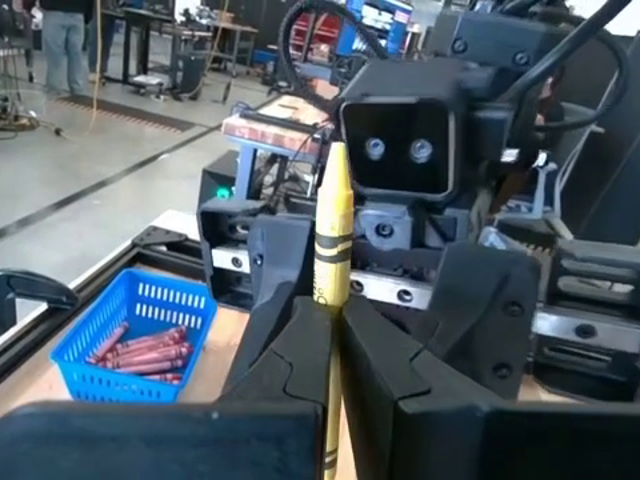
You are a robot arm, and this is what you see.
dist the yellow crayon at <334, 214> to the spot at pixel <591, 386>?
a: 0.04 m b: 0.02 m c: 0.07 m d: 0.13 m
d
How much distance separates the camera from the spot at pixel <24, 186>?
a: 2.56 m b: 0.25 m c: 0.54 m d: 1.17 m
a
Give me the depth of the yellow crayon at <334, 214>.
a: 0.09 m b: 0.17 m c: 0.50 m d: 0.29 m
a
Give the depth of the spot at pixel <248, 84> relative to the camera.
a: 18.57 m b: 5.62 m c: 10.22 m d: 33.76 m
b
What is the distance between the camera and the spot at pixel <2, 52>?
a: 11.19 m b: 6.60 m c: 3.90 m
c
